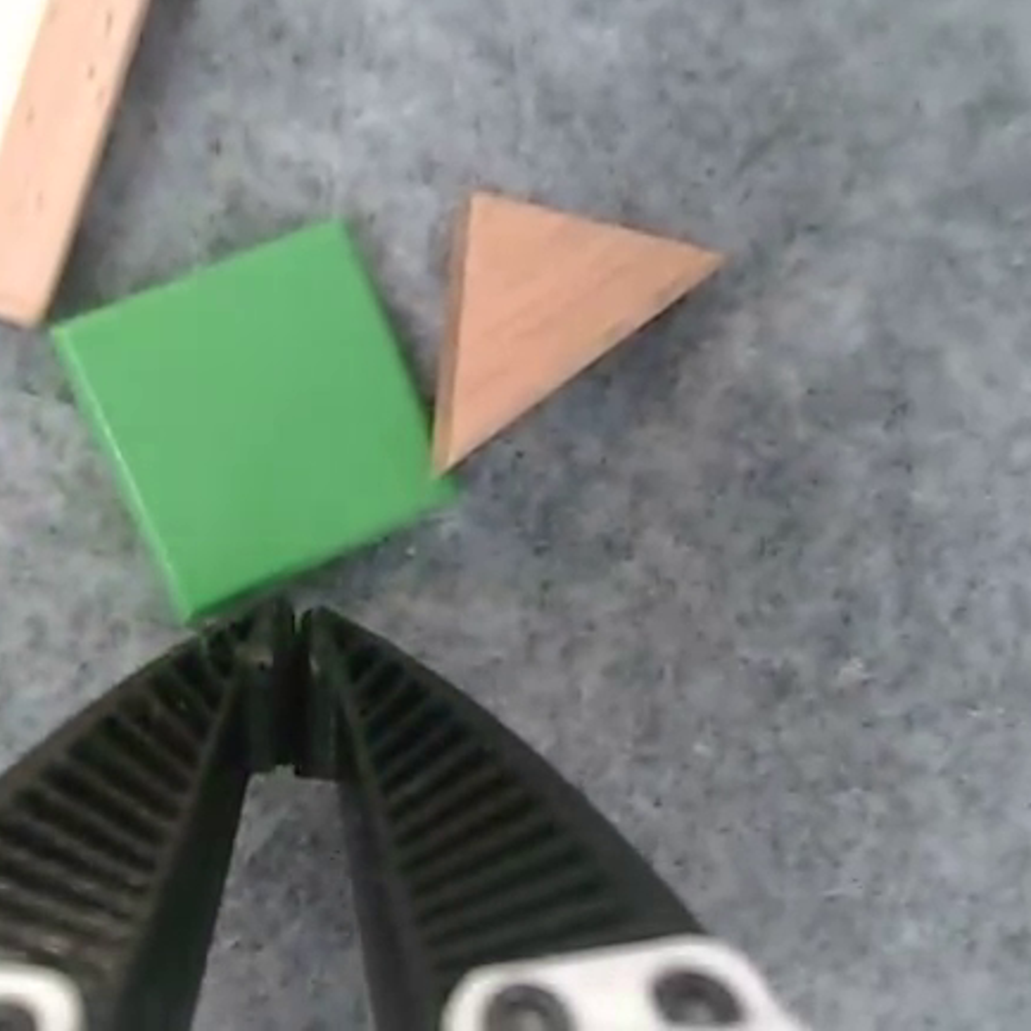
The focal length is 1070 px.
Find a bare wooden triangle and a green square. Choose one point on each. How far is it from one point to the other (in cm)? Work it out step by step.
Bare wooden triangle: pixel (540, 307), depth: about 12.6 cm
Green square: pixel (250, 416), depth: about 11.9 cm
Gap across the image: about 3.6 cm
Depth gap = 12.6 - 11.9 = 0.7 cm
Distance = sqrt(gap across the image^2 + depth gap^2) = sqrt(3.6^2 + 0.7^2) = 3.7 cm
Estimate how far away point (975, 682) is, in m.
0.150
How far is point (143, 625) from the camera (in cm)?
12.6
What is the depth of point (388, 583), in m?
0.132
